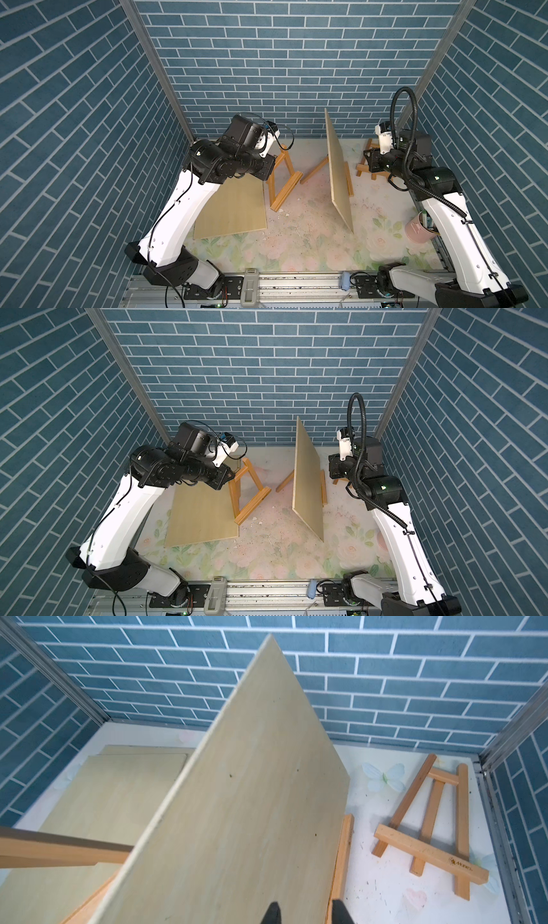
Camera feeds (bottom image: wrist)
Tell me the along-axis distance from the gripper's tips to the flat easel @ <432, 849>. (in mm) It's 249 millimeters.
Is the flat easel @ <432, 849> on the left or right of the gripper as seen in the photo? I'd say right.
